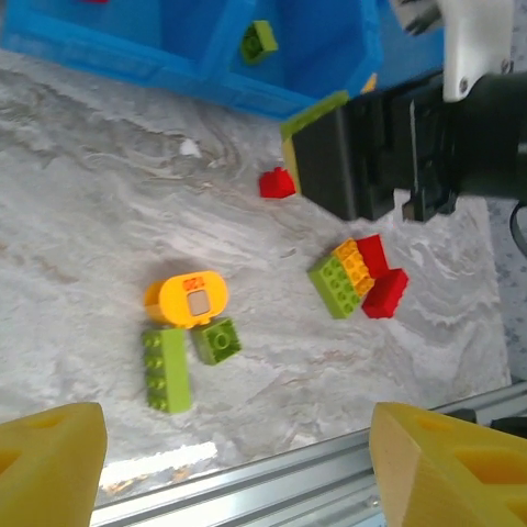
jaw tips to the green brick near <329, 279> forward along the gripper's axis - 34.0 centimeters
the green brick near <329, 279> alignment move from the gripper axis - 9.9 centimeters to the right, then 14.1 centimeters down
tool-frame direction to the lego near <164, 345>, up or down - down
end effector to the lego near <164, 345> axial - 19.9 centimeters
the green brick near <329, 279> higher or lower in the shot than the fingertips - higher
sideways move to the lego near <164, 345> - 5.5 centimeters to the left
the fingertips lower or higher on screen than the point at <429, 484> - higher
